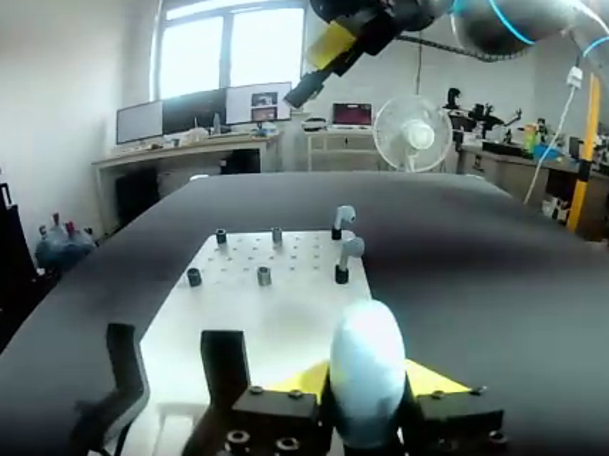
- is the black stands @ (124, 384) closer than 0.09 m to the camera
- No
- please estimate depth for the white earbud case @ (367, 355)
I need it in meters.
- It's 0.080 m away.
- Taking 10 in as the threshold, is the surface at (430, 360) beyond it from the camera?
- No
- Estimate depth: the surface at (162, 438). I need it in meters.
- Close to 0.104 m.
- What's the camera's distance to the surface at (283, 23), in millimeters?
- Maybe 2360 mm.
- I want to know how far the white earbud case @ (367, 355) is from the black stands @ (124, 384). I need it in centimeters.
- Somewhere around 12.4 cm.
